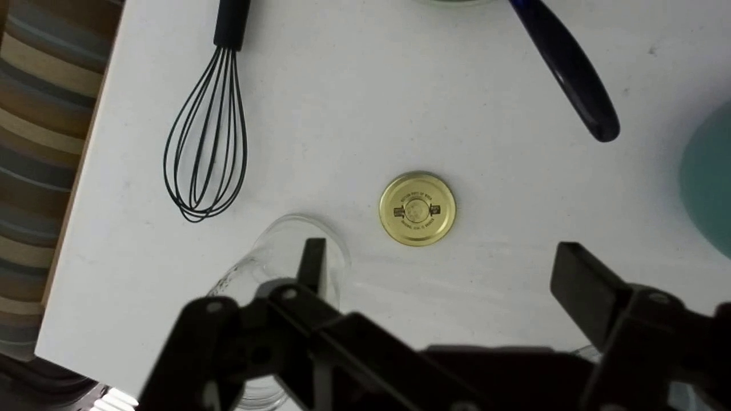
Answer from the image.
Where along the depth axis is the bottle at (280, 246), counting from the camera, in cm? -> Maybe 36.1 centimeters.
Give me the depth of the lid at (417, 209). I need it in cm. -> It's roughly 36.6 centimeters from the lens.
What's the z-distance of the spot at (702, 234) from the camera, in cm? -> About 34.1 centimeters.
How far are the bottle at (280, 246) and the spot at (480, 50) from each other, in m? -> Approximately 0.232 meters.
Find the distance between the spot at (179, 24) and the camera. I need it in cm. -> Roughly 35.0 centimeters.
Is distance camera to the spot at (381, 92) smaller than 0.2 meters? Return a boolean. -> false
